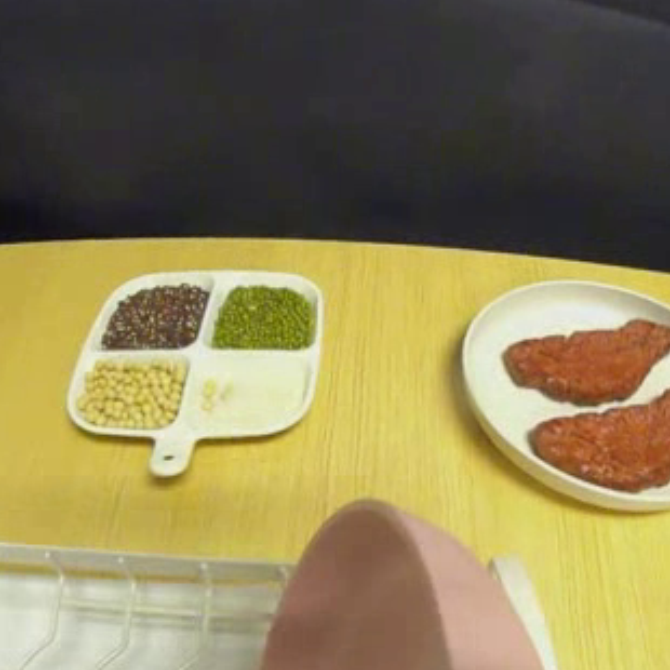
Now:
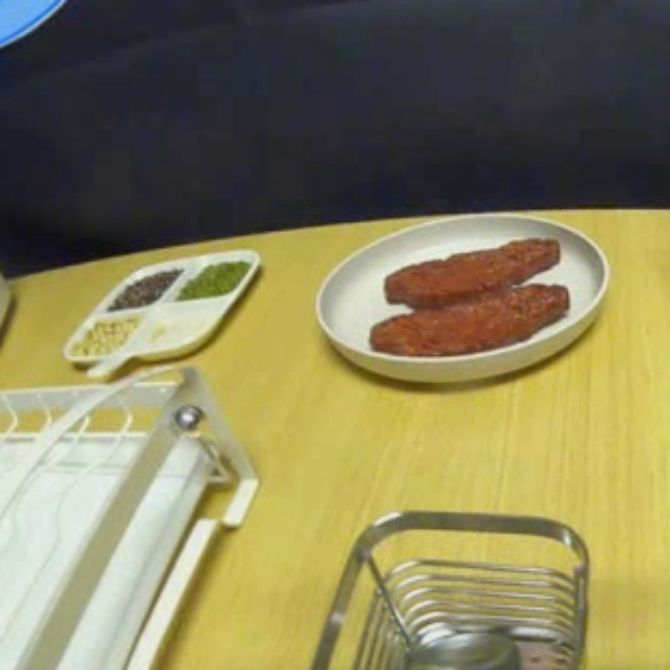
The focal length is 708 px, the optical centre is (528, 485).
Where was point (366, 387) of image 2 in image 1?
[548, 510]
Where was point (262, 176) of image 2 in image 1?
[275, 165]
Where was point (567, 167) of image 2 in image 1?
[608, 212]
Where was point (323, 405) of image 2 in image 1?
[505, 531]
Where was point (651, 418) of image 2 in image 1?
out of view
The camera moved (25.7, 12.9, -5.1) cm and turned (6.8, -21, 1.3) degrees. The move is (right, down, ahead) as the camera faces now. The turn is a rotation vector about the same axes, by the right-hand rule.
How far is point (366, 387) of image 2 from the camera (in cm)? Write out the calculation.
Match in image 1: (548, 510)
Lens distortion: too large to triangulate
Depth: about 42.6 cm
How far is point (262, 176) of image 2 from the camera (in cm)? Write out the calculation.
Match in image 1: (275, 165)
Lens distortion: too large to triangulate
Depth: about 62.6 cm
